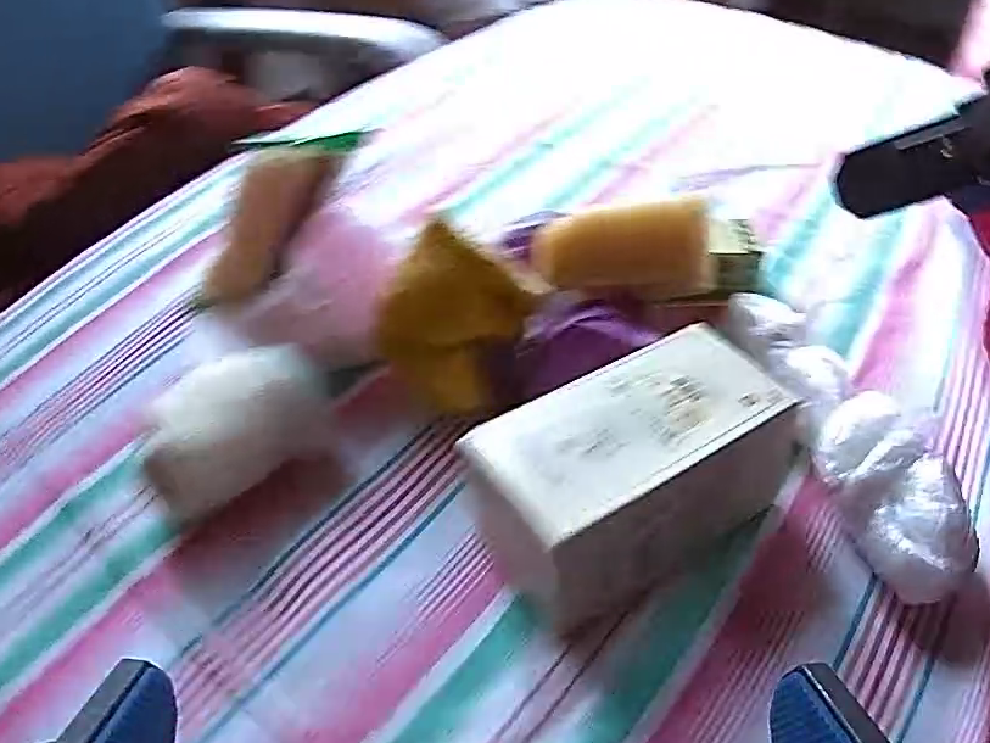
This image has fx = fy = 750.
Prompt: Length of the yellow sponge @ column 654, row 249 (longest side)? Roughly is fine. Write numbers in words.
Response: Sixty-nine millimetres

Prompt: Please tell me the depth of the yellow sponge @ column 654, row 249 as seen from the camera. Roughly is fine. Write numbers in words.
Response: Two hundred sixty-seven millimetres

